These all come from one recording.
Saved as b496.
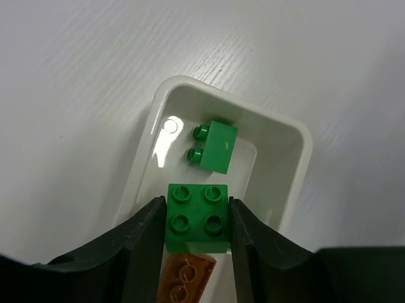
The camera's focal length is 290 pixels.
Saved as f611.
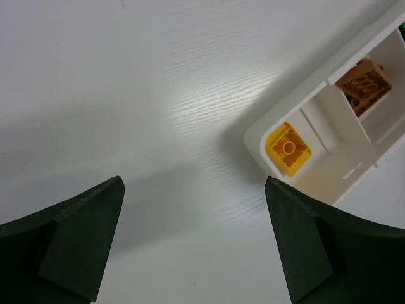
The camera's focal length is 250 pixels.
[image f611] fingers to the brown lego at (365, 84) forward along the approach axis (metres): 0.14
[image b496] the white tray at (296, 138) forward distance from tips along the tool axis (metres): 0.04
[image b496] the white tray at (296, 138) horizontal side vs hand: right
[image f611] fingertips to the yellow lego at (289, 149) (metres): 0.14
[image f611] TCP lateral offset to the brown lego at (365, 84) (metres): right 0.18
